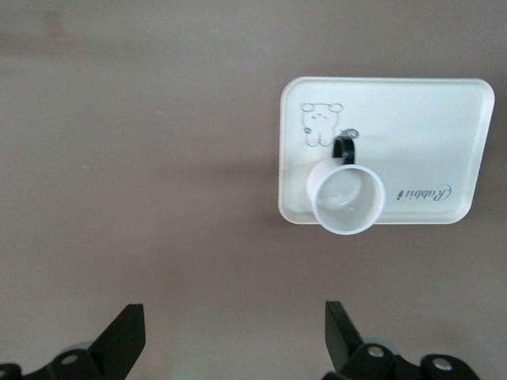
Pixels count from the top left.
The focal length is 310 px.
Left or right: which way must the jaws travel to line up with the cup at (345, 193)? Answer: right
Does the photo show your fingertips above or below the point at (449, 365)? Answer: above
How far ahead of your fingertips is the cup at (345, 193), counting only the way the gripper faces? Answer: 32.4 centimetres
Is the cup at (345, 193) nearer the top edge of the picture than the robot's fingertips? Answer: yes
